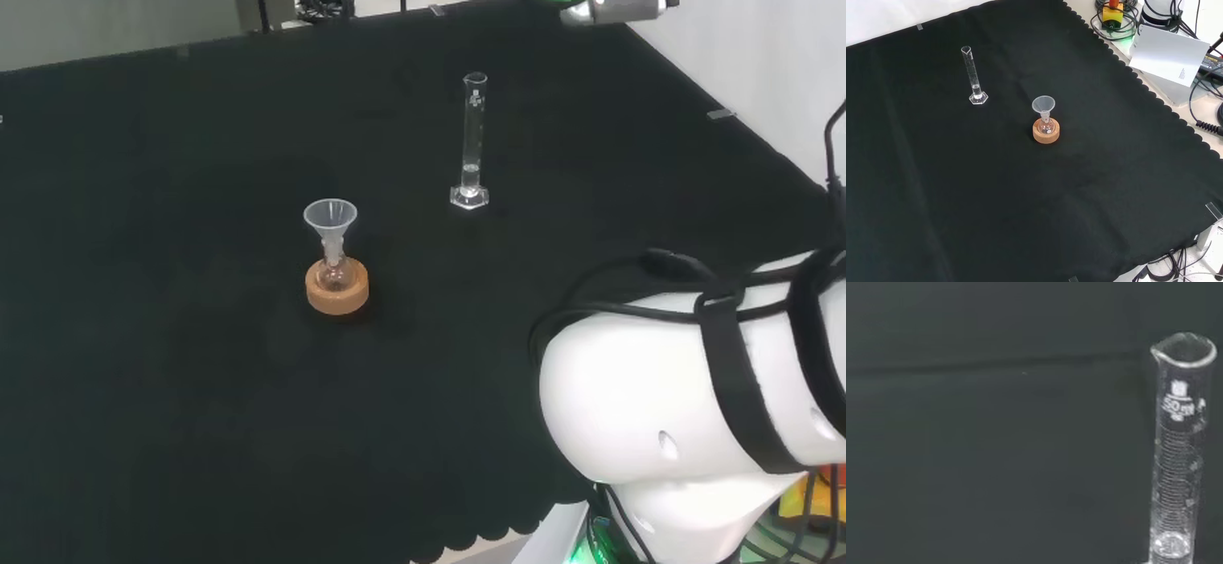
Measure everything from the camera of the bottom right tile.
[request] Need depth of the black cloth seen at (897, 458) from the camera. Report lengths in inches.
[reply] 26.2 inches
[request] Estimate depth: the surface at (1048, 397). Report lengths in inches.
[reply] 28.0 inches
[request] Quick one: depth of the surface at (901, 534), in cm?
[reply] 60.6 centimetres
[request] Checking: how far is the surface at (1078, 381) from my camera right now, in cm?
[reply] 72.5 centimetres
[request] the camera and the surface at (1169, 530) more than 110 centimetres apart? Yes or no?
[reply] no
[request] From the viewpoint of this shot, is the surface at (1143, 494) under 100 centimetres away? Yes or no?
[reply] yes
